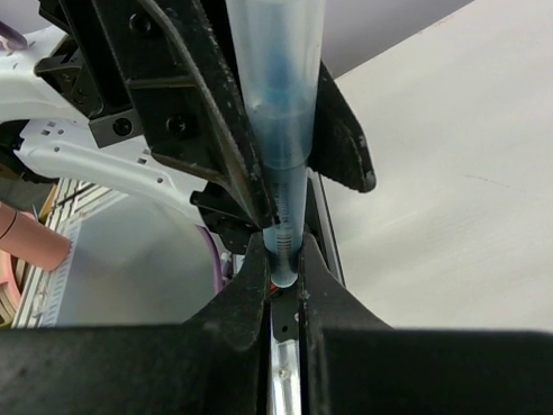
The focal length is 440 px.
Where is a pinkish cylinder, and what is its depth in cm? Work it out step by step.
Location: (8, 228)
Opposite edges: (13, 255), (32, 217)
Apparent size = sqrt((32 - 13)^2 + (255 - 217)^2) = 42 px
Real size ≈ 6.7 cm
Depth = focal length * real size / apparent size = 440 * 6.7 / 42 = 70.2 cm
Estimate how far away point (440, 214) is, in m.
0.427
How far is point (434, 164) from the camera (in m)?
0.463
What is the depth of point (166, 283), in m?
0.583
